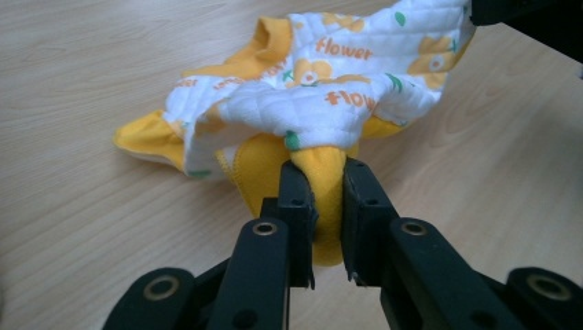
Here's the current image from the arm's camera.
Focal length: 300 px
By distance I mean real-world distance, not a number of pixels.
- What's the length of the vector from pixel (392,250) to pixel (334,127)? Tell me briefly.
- The Euclidean distance from pixel (392,250) to pixel (334,127) measures 4.6 cm.
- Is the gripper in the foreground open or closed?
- The gripper is closed on a piece of fabric.
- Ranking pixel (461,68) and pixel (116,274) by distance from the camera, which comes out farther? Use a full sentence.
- Out of pixel (461,68) and pixel (116,274), the one further from the camera is pixel (461,68).
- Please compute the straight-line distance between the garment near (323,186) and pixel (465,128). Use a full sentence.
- As the crow flies, the garment near (323,186) to pixel (465,128) is 23.9 cm.
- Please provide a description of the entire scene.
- A black gripper holds a yellow section of a small white garment with yellow trim above a light wood-grain surface. The garment is decorated with orange flowers, green leaves and the word "flower". Another black object at the upper right meets the far end of the garment.
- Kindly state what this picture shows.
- The picture shows a black gripper grasping a white and yellow garment with a flower print over a light wood-grain surface.
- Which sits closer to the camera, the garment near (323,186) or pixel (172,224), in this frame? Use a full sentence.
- Of pixel (172,224) and the garment near (323,186), the one nearer the lens is the garment near (323,186).
